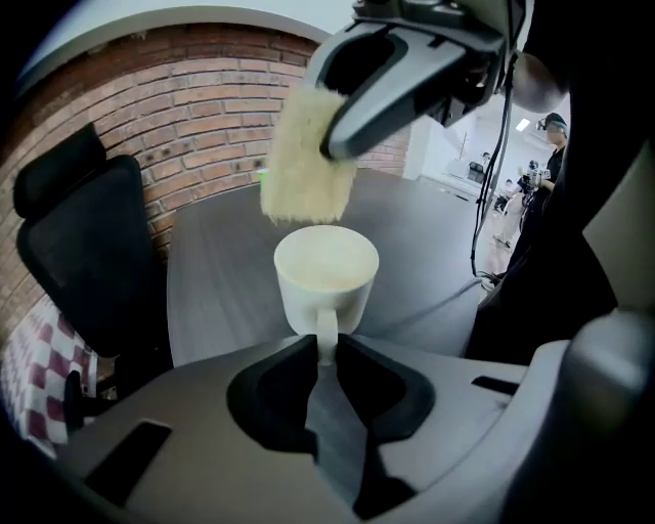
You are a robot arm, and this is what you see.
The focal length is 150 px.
Input: dist the spot at x=314, y=170 to the spot at x=391, y=276? I need it in inches. Digits only.
Output: 7.8
Input: I want to know how far the spot at x=208, y=243 is from the spot at x=331, y=185. I need it in inches. Digits only.
Output: 12.5
Input: Of the spot at x=303, y=188 and the spot at x=208, y=243, is the latter farther from the camera?
Output: Yep.
Input: How much distance separates the camera from the spot at x=331, y=185? I need it in inches. Digits only.
Output: 4.0
Input: camera to the spot at x=435, y=262 distance pls
I need it in inches. Digits only.
Output: 10.3
